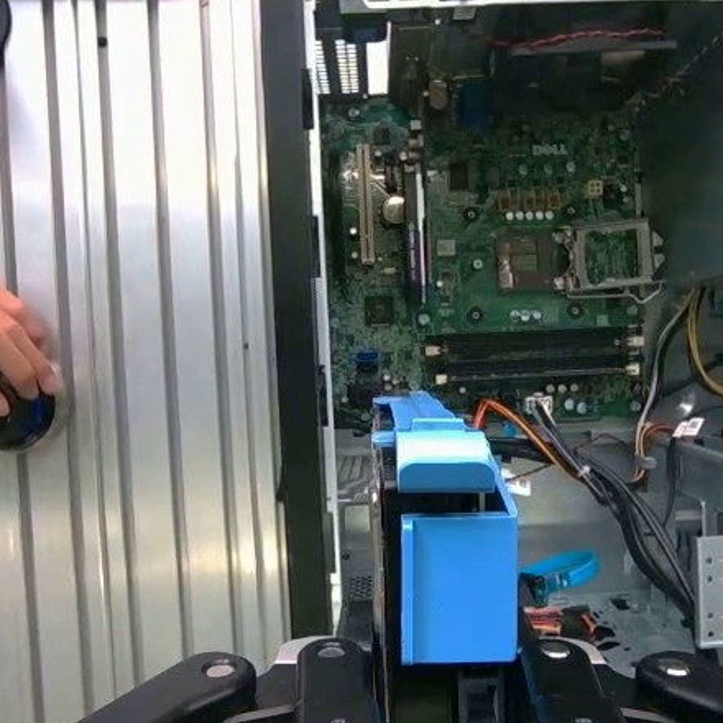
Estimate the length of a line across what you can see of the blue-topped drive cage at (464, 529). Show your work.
True size ≈ 2.4 cm
Opposite edges: (377, 529), (516, 529)
Apparent size = 516 - 377 = 139 px
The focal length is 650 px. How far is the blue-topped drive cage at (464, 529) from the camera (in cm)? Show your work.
Distance from the camera = focal length × true size / apparent size = 650 × 2.4 / 139 = 11.2 cm
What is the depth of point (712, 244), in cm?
39.4
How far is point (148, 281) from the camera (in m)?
0.502
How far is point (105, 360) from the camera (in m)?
0.503
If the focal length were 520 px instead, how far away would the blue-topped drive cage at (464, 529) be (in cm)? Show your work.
Distance from the camera = focal length × true size / apparent size = 520 × 2.4 / 139 = 9.0 cm
